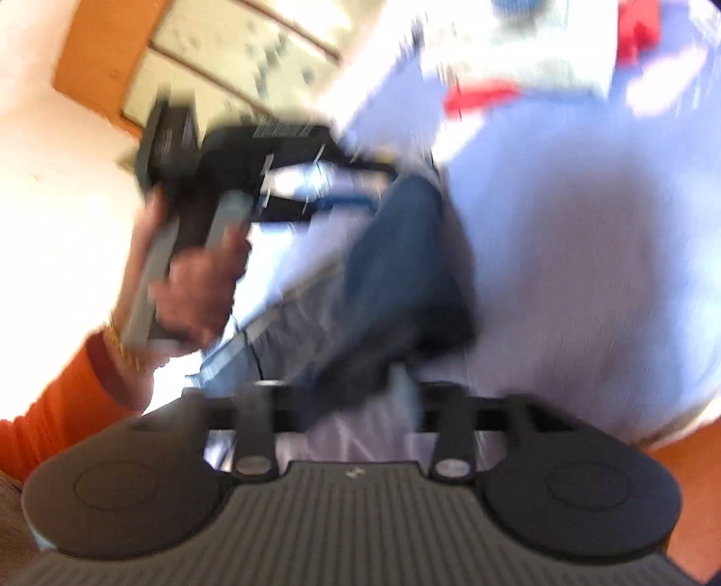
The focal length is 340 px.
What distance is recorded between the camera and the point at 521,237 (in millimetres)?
183

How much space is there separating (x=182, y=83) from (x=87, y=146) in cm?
87.7

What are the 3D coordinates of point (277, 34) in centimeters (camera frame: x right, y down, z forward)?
(-52.0, -164.4, 164.4)

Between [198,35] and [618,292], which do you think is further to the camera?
[198,35]

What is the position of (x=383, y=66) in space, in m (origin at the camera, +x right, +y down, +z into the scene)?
(0.063, -0.574, 0.718)

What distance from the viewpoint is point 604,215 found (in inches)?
5.45

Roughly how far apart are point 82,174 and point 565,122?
258.9cm

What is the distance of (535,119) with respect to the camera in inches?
7.82

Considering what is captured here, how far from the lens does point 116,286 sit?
1516mm

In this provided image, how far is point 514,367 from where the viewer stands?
0.159 meters

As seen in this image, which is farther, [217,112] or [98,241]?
[217,112]

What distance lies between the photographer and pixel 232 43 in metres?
1.661

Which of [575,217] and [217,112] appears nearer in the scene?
[575,217]

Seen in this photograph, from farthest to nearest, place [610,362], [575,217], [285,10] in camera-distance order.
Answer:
[285,10]
[575,217]
[610,362]

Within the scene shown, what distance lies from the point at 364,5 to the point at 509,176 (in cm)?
209.9

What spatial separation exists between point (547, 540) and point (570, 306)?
0.137 m

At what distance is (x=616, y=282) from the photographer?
0.411 ft

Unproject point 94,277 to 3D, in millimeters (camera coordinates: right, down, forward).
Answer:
(-1457, -80, 1437)

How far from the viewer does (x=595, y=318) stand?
0.130 meters

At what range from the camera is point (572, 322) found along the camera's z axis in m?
0.140

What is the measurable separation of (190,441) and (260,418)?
0.018 metres

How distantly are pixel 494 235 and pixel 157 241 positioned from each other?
0.215m

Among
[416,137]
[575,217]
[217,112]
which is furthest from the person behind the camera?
[217,112]
